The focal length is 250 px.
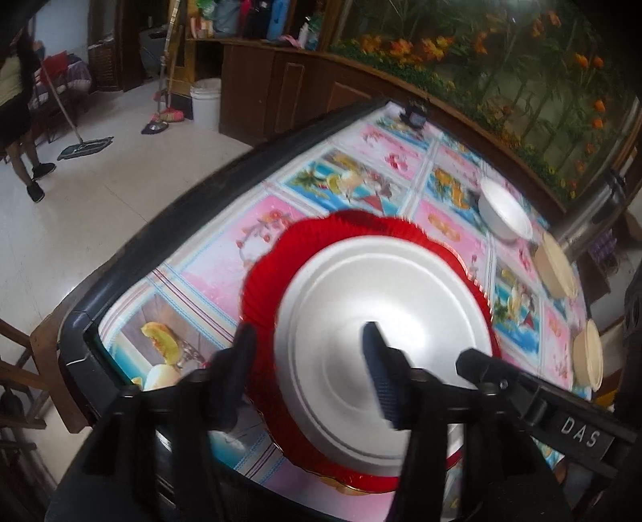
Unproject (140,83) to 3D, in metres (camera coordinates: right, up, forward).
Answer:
(-2.293, 2.451, 2.088)

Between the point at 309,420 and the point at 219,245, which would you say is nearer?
the point at 309,420

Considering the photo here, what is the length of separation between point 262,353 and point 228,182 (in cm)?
19.7

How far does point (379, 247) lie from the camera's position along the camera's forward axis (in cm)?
16.0

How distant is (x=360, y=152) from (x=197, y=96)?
1701mm

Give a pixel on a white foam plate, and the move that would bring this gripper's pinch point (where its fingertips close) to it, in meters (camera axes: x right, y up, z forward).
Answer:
[401, 289], offset (0.068, 0.016, 0.041)

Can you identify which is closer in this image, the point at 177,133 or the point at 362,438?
the point at 362,438

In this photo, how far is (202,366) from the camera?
0.477 ft

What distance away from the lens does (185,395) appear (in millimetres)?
66

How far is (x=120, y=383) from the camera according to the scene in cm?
12.0

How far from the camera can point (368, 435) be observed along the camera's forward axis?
11.0 centimetres

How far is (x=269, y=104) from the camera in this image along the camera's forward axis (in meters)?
1.266

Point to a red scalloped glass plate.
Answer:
[281, 265]

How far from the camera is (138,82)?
2053 millimetres

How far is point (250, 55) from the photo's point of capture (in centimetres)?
102.5

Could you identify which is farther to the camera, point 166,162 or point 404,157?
point 166,162

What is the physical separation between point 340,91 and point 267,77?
1.394 ft

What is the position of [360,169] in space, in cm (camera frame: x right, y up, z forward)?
(7.2, 12.9, 31.8)

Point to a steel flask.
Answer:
[594,217]

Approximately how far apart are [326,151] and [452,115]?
110.2 centimetres
